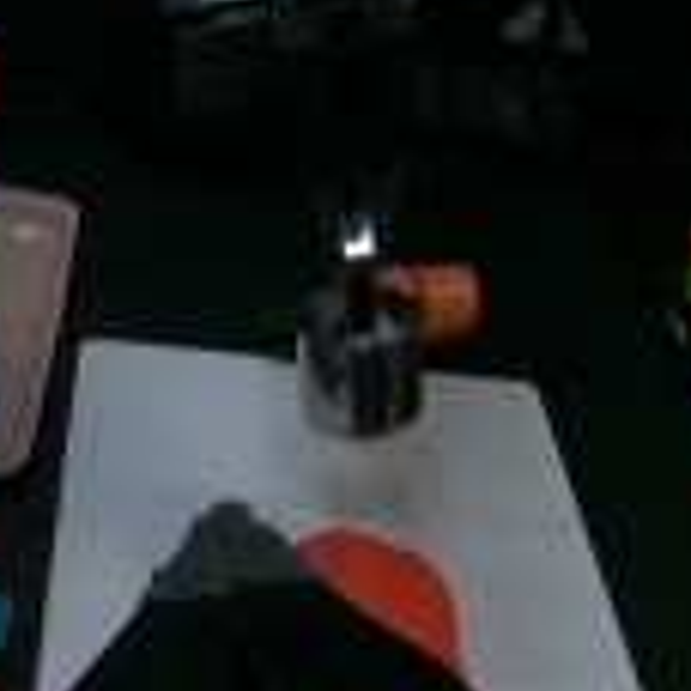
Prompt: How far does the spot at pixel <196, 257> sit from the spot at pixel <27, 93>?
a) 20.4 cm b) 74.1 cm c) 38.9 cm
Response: a

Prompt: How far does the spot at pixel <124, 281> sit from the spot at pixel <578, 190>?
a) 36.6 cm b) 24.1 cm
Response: a

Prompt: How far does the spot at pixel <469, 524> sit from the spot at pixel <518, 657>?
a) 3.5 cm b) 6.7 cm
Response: b

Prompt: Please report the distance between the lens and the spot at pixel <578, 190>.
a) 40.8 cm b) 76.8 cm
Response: b

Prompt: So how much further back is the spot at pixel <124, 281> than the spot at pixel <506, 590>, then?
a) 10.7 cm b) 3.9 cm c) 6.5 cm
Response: a

